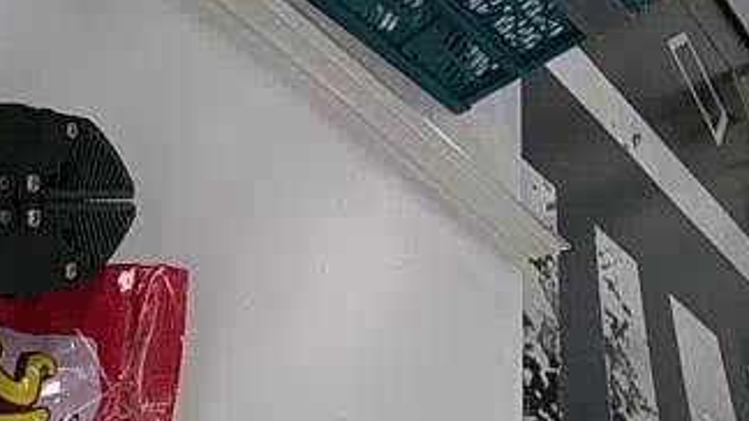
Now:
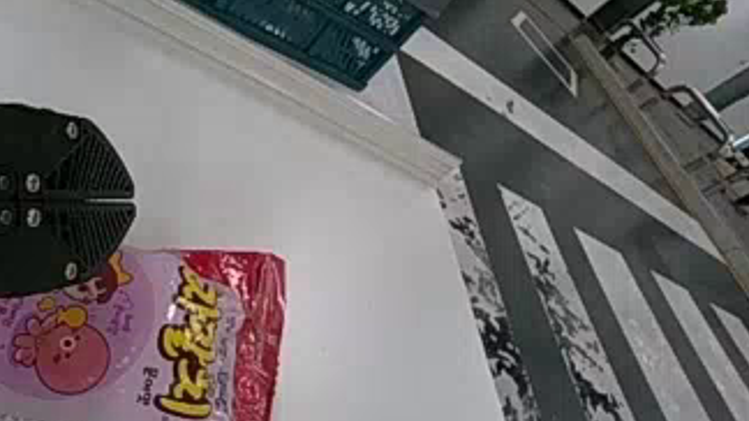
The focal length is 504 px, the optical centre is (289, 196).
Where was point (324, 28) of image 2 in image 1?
[431, 23]
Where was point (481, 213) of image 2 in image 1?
[566, 253]
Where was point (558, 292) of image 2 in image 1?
[628, 362]
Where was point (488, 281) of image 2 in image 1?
[551, 330]
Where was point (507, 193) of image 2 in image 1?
[602, 237]
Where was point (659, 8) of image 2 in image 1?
out of view
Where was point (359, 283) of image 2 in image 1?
[369, 409]
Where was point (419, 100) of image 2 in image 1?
[533, 110]
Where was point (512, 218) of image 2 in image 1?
[599, 266]
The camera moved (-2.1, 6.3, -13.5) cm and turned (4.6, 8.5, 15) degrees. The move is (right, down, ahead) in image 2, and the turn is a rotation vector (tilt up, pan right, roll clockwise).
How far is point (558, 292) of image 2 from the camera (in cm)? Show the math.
Same point in image 1: (628, 362)
Lens distortion: small
Without the rotation = (628, 362) rotated by (-4.6, -8.5, -15) degrees = (568, 312)
Shift in y = 312 − 292 = 20 px
Pixels from centre = 312 − 196 = 116 px
Depth = (focal length × move down − pixels from centre × move ahead) / shift = (504 × 6.3 − 116 × (-13.5)) / 20 = (3175.2 − (-1566)) / 20 = 4741.2 / 20 = 237.1 cm
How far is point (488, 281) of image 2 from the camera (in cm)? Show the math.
Same point in image 1: (551, 330)
Lens distortion: small
Without the rotation = (551, 330) rotated by (-4.6, -8.5, -15) degrees = (496, 303)
Shift in y = 303 − 281 = 22 px
Pixels from centre = 303 − 196 = 107 px
Depth = (focal length × move down − pixels from centre × move ahead) / shift = (504 × 6.3 − 107 × (-13.5)) / 22 = (3175.2 − (-1444.5)) / 22 = 4619.7 / 22 = 210.0 cm
